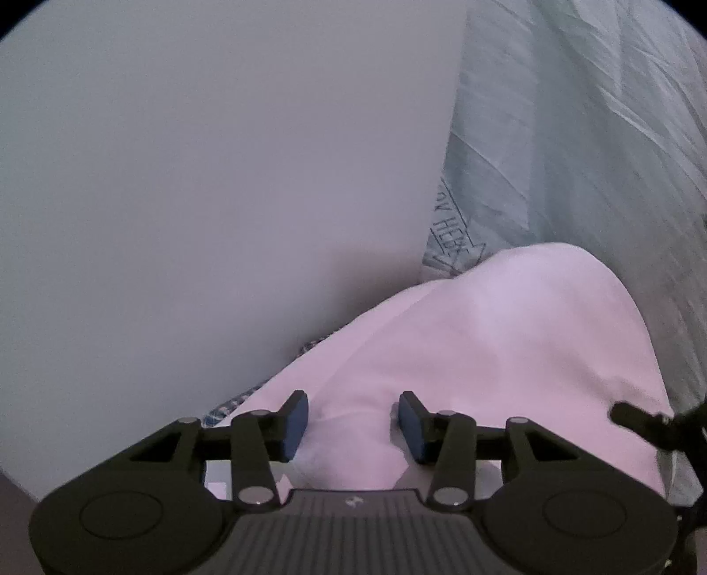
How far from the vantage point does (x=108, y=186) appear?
0.423 ft

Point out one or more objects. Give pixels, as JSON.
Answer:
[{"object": "plain grey wall", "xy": [221, 177]}, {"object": "folded pale pink garment", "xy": [486, 354]}]

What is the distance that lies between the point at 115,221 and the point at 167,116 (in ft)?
0.208

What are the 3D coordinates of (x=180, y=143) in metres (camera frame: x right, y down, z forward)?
(-0.094, -0.092, 0.148)

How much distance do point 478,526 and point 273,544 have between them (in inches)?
1.45

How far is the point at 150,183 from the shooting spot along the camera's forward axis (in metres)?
0.147

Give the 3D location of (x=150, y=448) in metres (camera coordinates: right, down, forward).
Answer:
(-0.057, 0.039, 0.075)

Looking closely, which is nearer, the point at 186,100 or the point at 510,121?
the point at 186,100

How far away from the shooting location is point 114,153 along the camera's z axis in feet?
0.401

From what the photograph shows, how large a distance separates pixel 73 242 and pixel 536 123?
0.416m

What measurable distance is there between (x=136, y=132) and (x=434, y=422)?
19.0 cm

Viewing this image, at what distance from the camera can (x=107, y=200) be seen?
132 millimetres

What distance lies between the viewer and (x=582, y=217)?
289mm

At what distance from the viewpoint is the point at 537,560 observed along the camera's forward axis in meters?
0.036

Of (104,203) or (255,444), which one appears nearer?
(255,444)

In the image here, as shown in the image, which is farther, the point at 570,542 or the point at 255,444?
the point at 255,444

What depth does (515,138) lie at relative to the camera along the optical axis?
298 millimetres

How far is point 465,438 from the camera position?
0.082 metres
